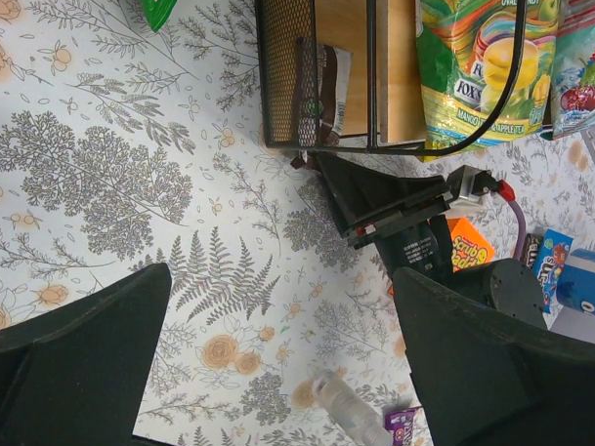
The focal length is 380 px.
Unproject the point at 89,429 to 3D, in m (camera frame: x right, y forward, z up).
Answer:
(-0.050, 0.088, -0.050)

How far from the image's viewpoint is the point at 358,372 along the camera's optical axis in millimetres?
528

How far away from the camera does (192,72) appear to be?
0.333 metres

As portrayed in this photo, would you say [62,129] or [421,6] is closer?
[421,6]

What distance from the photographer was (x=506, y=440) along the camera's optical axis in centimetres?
7.6

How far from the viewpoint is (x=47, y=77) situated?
0.281m

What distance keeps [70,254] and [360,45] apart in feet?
1.109

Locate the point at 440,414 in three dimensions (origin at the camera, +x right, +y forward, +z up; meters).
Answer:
(0.039, 0.106, -0.053)

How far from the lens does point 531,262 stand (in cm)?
65.8

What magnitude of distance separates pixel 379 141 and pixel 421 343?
171mm

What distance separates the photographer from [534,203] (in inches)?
25.52

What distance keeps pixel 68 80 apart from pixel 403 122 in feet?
0.828

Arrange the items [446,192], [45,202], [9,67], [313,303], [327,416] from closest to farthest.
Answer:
[9,67]
[45,202]
[446,192]
[313,303]
[327,416]

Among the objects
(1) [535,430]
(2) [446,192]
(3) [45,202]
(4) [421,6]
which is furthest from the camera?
(2) [446,192]

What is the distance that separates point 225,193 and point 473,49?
23.8 cm

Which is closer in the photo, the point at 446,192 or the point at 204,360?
the point at 446,192

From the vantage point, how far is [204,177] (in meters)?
0.360

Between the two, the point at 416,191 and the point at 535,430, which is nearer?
the point at 535,430

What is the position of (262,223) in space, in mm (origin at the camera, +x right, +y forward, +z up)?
(-37, 401, 0)

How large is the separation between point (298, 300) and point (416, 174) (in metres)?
0.221

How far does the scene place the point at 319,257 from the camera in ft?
1.473

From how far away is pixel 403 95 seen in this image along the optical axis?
240 mm

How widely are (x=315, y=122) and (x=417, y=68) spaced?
8.9 centimetres
